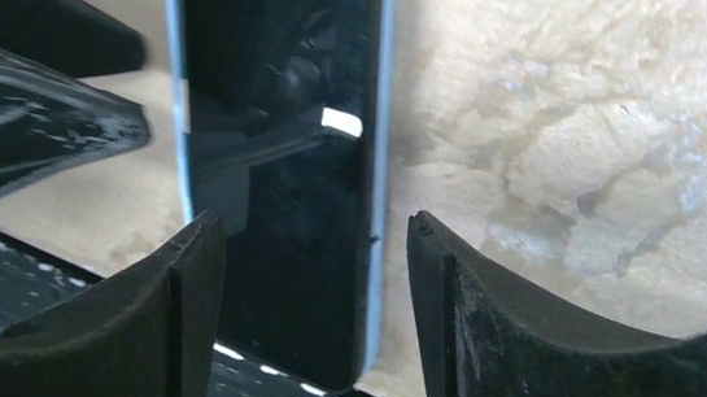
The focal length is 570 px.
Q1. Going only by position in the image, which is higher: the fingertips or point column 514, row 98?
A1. point column 514, row 98

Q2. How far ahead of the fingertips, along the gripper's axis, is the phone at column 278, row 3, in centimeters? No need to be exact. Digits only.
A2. 6

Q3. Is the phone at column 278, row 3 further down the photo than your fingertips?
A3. no

